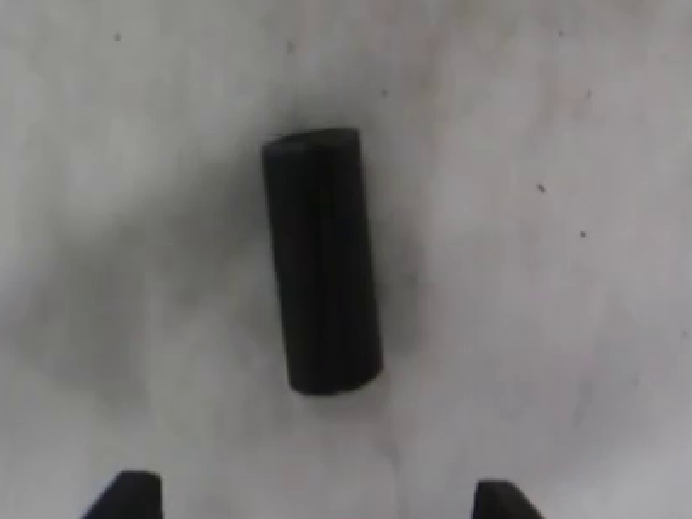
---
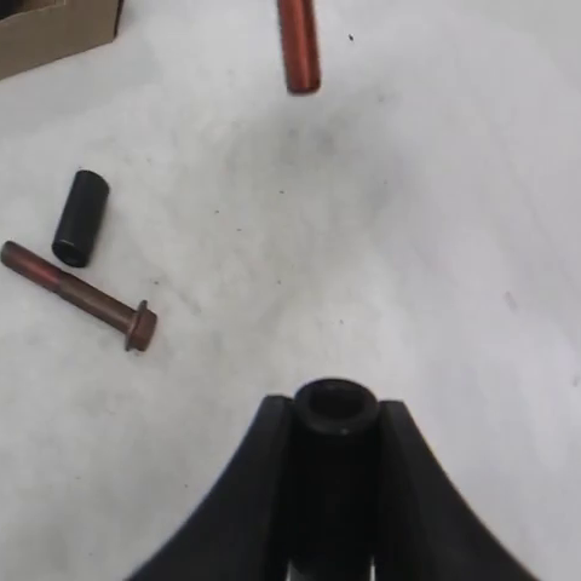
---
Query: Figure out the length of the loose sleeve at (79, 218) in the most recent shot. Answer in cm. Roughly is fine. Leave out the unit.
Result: 4
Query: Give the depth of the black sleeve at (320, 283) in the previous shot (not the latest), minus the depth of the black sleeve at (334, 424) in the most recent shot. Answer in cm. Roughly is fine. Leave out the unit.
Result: 3
